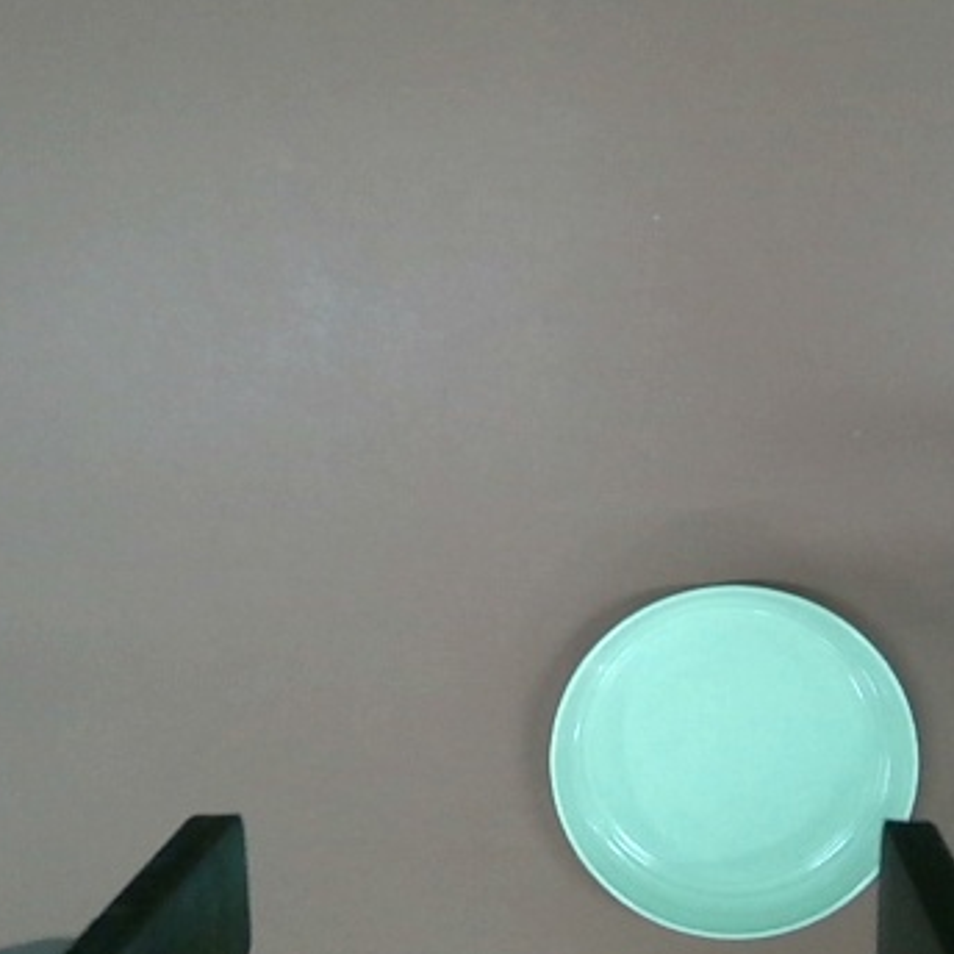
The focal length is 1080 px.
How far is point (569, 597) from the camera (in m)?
0.606
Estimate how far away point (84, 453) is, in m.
0.605
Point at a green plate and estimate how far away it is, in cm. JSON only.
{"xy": [736, 733], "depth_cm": 60.4}
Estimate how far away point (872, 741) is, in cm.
59.7
